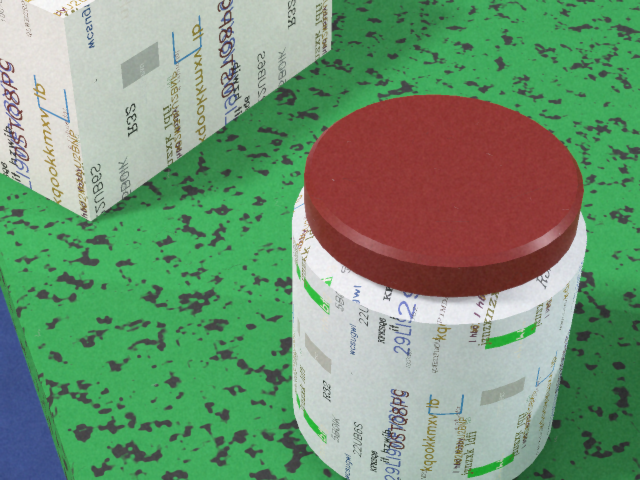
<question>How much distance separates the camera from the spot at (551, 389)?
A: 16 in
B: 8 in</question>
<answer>A</answer>
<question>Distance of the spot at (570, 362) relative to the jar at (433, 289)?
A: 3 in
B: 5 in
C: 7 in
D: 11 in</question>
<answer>B</answer>
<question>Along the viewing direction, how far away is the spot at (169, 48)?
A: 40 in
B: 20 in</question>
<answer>B</answer>
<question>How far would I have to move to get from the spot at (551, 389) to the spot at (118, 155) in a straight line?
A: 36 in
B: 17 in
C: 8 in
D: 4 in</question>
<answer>C</answer>
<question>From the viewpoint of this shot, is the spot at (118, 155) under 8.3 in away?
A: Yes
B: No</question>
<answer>B</answer>
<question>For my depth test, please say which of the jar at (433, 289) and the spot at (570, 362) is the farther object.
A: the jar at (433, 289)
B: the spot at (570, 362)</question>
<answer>B</answer>
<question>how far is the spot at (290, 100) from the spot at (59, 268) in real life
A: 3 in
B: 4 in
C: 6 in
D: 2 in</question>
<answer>C</answer>
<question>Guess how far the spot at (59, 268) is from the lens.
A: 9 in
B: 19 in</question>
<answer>B</answer>
